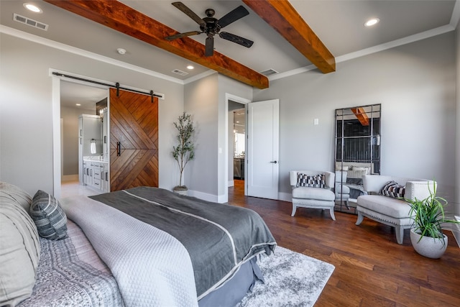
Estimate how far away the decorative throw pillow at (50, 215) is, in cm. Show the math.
Endpoints: (38, 190), (60, 239)
True size ≈ 33.2 cm
Apparent size = √((60 − 38)² + (239 − 190)²) = 54 px
Focal length ≈ 210 px
Distance from the camera = focal length × true size / apparent size = 210 × 33.2 / 54 = 129.1 cm
